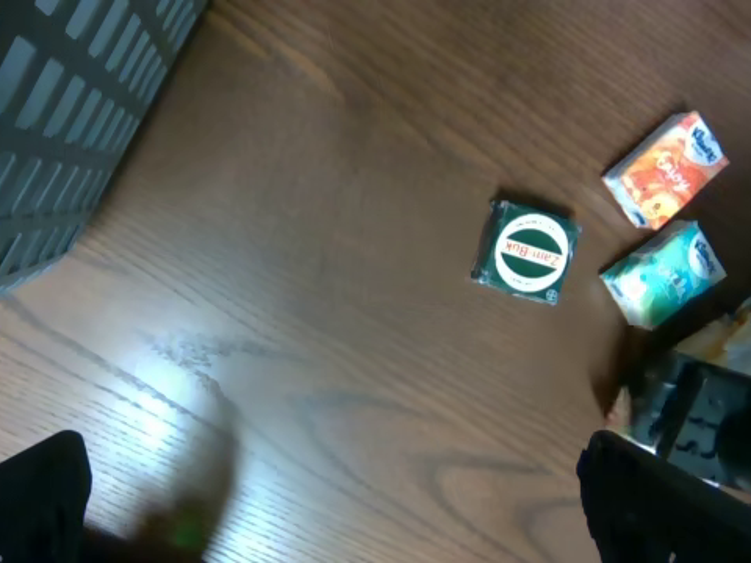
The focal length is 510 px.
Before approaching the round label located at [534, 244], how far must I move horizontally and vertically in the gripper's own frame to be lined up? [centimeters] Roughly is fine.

15 centimeters right, 6 centimeters down

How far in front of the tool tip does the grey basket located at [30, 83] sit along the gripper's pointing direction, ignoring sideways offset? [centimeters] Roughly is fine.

11 centimeters

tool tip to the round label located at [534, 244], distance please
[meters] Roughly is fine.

0.31 meters

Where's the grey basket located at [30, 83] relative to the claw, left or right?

left

